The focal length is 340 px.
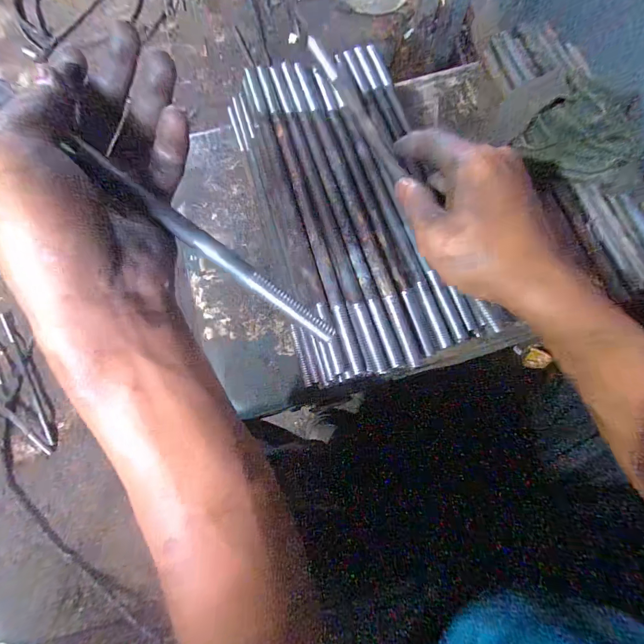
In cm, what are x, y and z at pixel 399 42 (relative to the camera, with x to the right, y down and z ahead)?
(19.9, -72.1, 87.2)

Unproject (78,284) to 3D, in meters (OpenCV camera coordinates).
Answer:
(-0.099, -0.015, 0.138)

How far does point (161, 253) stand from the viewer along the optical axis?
0.552ft

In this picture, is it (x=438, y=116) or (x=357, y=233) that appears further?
(x=438, y=116)

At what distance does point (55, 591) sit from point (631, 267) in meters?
0.993

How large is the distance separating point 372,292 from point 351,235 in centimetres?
5.3

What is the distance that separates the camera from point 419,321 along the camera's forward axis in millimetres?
278

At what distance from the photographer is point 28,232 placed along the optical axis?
0.125 meters

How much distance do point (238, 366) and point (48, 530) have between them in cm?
65.2

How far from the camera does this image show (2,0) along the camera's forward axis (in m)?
0.928

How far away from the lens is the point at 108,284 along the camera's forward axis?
5.76 inches

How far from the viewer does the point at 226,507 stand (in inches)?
7.47

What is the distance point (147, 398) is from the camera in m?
0.162

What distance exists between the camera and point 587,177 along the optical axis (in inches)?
12.30

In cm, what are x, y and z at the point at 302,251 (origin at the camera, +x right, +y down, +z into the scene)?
(-1.6, -5.9, 28.5)

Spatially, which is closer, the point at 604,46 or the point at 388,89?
the point at 388,89

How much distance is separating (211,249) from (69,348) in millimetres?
76

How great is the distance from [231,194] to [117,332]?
247mm

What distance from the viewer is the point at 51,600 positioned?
0.614 m

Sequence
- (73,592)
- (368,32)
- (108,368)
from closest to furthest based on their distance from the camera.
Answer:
1. (108,368)
2. (73,592)
3. (368,32)

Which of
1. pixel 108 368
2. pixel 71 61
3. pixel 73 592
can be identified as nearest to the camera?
pixel 108 368

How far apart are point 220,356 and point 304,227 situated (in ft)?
0.459
